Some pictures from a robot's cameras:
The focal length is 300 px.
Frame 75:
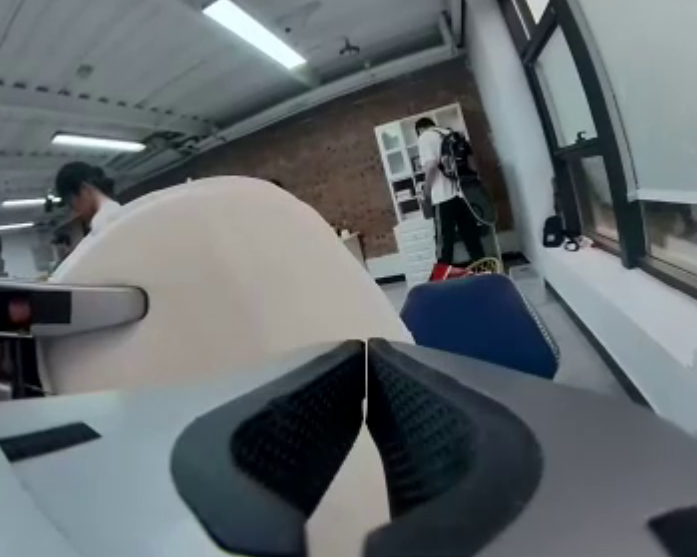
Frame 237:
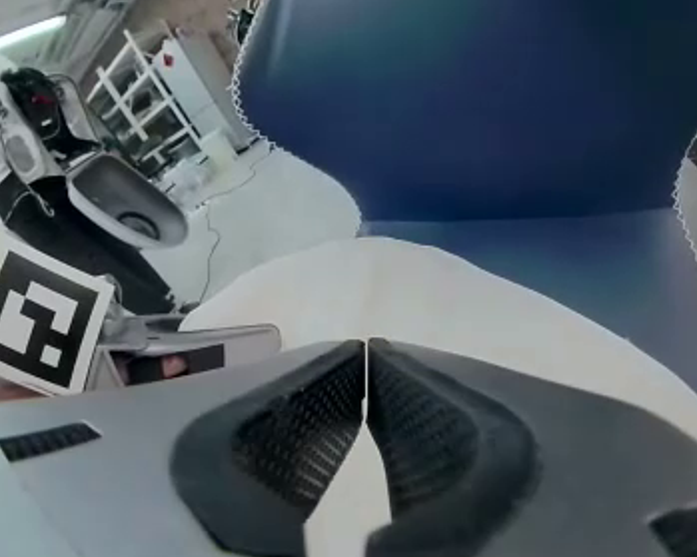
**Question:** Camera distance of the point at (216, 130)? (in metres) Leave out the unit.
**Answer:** 3.13

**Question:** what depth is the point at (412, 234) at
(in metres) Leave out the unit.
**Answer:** 0.36

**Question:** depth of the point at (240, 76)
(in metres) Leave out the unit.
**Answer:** 0.26

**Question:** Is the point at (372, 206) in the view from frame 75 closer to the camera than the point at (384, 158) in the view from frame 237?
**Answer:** no

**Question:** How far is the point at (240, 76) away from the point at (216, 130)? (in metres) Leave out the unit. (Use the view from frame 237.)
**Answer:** 3.54

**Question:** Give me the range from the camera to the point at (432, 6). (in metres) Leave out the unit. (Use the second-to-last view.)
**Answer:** 2.30

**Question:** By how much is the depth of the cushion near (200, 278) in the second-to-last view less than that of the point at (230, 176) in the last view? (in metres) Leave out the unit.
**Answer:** 2.66

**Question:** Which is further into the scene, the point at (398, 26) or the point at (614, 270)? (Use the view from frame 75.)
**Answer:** point at (398, 26)

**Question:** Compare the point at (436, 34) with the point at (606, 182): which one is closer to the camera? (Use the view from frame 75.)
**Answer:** point at (606, 182)

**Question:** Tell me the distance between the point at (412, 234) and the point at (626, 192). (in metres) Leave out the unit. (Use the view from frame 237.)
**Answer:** 0.23

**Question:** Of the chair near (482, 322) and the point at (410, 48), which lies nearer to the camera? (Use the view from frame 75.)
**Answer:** chair near (482, 322)

